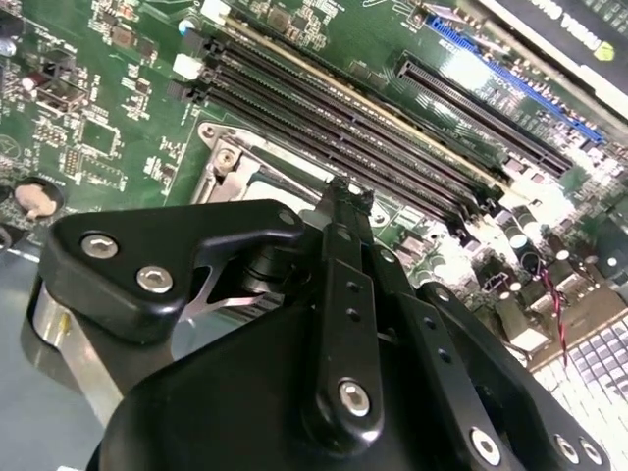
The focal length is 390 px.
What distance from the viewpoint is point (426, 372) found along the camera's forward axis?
0.250 ft

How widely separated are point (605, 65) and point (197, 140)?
0.152m

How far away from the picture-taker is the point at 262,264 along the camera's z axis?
0.107 m

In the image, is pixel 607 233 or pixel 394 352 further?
pixel 607 233

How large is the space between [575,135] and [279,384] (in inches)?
6.86

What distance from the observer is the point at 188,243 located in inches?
3.32

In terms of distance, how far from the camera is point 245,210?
0.106 m

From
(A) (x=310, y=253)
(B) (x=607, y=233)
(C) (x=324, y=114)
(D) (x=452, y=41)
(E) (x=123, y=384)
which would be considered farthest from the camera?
(B) (x=607, y=233)

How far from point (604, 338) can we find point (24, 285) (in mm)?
302

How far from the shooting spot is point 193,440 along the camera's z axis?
53mm

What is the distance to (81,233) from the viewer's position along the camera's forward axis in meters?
0.073

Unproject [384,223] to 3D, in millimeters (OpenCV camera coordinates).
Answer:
(37, -5, 203)

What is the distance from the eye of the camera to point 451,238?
0.207m

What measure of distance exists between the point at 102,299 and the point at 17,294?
183 mm

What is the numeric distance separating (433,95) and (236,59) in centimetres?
7.9

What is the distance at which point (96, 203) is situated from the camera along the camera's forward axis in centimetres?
20.6

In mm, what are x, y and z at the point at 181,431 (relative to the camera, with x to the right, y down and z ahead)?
(-18, 27, 53)

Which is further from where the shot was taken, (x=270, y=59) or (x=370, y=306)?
(x=270, y=59)

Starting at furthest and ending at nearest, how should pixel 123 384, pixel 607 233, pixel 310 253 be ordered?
pixel 607 233, pixel 310 253, pixel 123 384

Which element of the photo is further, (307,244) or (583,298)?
(583,298)

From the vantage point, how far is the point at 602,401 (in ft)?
0.584

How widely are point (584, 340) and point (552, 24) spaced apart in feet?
0.563

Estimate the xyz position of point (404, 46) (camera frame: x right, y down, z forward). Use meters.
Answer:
(0.036, -0.074, 0.152)
